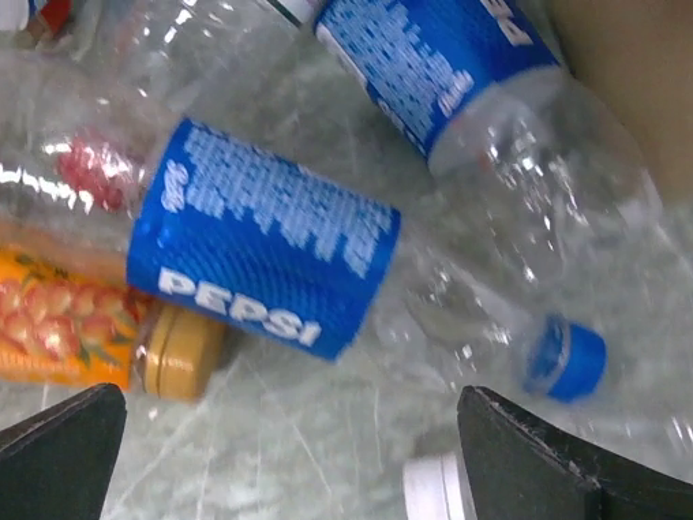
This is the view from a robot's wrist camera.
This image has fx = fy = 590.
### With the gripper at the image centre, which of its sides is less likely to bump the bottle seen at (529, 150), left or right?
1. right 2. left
2. left

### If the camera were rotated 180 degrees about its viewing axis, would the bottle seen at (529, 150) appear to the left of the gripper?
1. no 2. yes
2. yes

